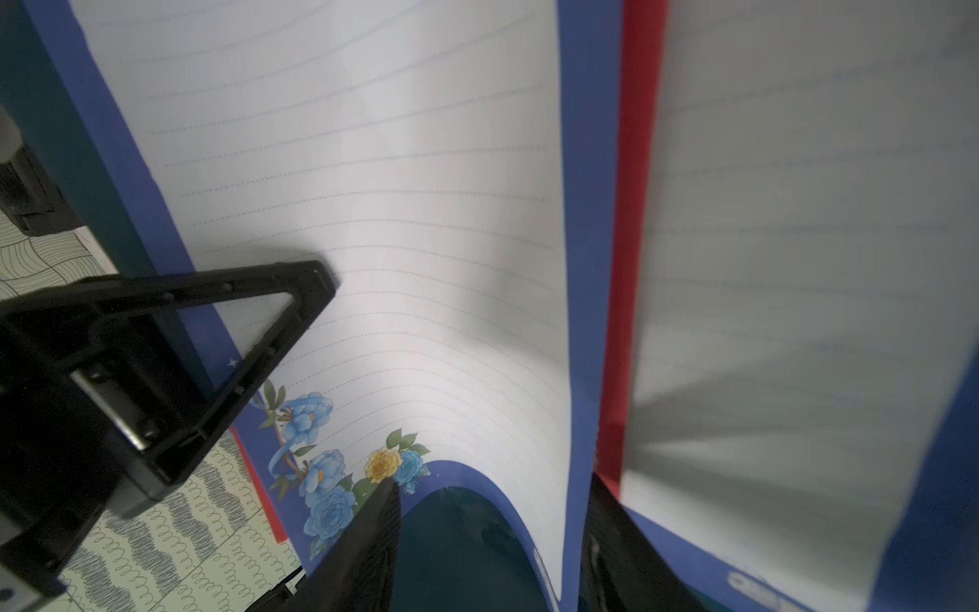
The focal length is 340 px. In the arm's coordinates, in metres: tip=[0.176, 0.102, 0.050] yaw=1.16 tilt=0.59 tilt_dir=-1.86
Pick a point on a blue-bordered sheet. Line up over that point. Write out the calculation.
Blue-bordered sheet: pixel (397, 211)
Going straight down, the gripper lands at: (533, 424)
Error right in the picture ≈ -0.051 m
Error up in the picture ≈ 0.059 m
Picture right, in the arm's axes = (cos(yaw), sin(yaw)) = (cos(1.16), sin(1.16)) = (0.399, 0.917)
Picture up, in the arm's axes = (-sin(yaw), cos(yaw)) = (-0.917, 0.399)
Move = error right × picture right + error up × picture up = -0.051 × (0.399, 0.917) + 0.059 × (-0.917, 0.399) = (-0.074, -0.023) m
Goal = tip + move = (0.176, 0.102) + (-0.074, -0.023) = (0.102, 0.079) m
Length of the move = √((-0.074)² + (-0.023)²) = 0.077 m
Already lined up (within 0.02 m)? 0.077 ≥ 0.02, so no
